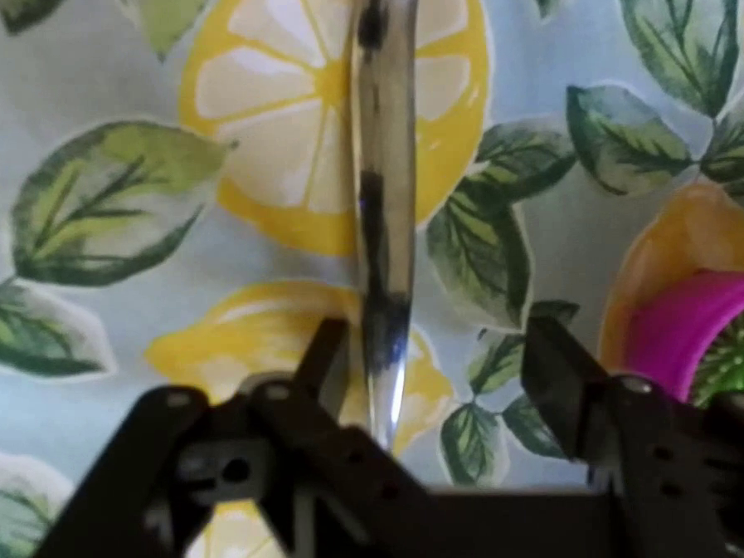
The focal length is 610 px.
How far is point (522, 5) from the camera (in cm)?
15.2
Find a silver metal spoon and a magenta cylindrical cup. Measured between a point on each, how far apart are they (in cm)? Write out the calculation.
Silver metal spoon: pixel (386, 186), depth ≈ 15.5 cm
Magenta cylindrical cup: pixel (672, 328), depth ≈ 16.5 cm
Difference in the image plane ≈ 8.7 cm
Depth difference = 16.5 - 15.5 = 1.0 cm
Distance = sqrt(difference in the image plane^2 + depth difference^2) = sqrt(8.7^2 + 1.0^2) = 8.8 cm
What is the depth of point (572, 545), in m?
0.08
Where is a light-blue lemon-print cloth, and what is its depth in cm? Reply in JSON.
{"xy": [127, 69], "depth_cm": 13.5}
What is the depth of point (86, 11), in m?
0.13
